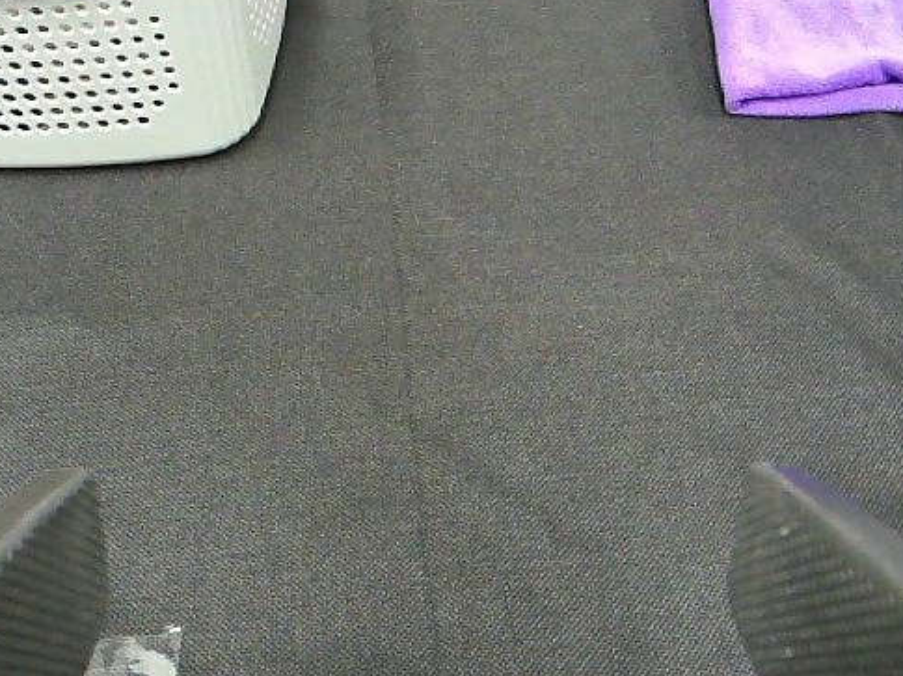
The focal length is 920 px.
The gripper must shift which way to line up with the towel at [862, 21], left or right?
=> Right.
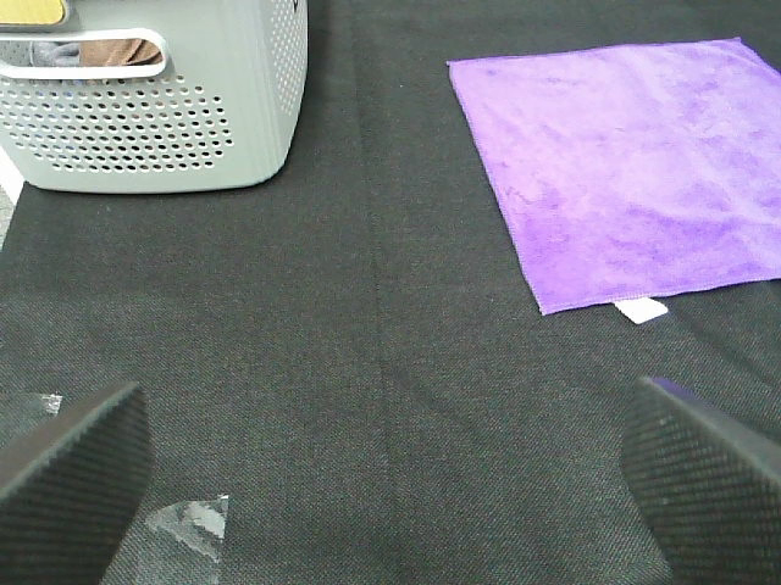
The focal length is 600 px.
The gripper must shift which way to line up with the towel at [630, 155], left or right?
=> Right.
